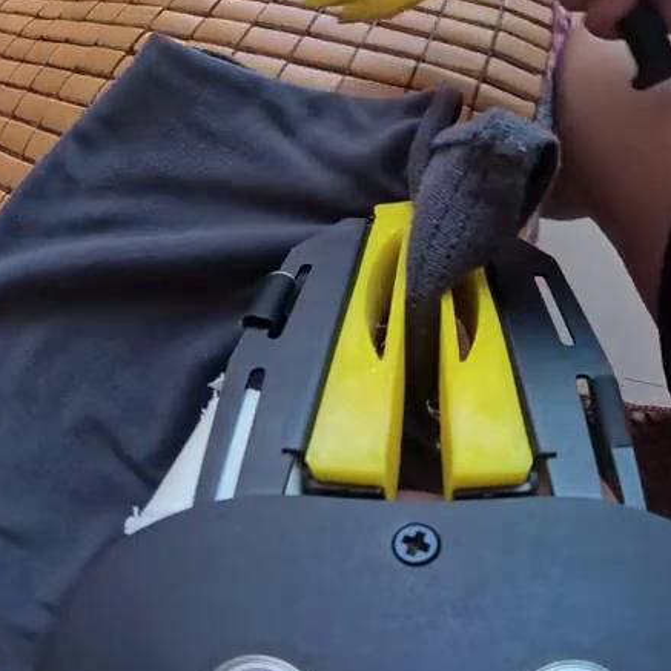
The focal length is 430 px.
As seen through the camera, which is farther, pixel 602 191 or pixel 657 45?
pixel 602 191

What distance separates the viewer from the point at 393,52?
0.663 ft

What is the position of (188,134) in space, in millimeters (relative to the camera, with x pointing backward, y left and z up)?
(-196, 77, 94)

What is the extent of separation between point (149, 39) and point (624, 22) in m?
0.260

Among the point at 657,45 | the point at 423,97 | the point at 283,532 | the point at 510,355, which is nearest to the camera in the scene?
the point at 283,532

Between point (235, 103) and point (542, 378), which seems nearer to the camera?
point (542, 378)

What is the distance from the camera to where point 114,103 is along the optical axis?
8.00 inches

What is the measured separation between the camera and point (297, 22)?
20.9 centimetres

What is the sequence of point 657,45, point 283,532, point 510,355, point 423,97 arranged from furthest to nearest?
point 423,97, point 657,45, point 510,355, point 283,532

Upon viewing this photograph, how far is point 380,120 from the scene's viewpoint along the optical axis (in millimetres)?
191

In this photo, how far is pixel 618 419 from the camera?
6.6cm

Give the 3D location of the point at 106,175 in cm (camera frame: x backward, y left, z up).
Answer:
(-19.7, 11.9, 7.1)

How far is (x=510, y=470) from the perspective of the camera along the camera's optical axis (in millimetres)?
65

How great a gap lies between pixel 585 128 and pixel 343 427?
235 mm

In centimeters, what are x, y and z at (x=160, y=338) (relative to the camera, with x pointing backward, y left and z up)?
(-18.5, 7.5, -0.4)

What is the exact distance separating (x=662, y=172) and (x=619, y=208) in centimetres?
3.7

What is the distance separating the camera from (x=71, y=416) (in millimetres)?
185

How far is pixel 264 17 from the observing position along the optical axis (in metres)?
0.212

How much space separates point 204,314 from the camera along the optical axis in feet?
0.607

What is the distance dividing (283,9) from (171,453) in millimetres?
245

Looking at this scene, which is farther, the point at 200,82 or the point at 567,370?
the point at 200,82

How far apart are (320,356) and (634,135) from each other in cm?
21.2

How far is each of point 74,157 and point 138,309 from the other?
9.6 cm
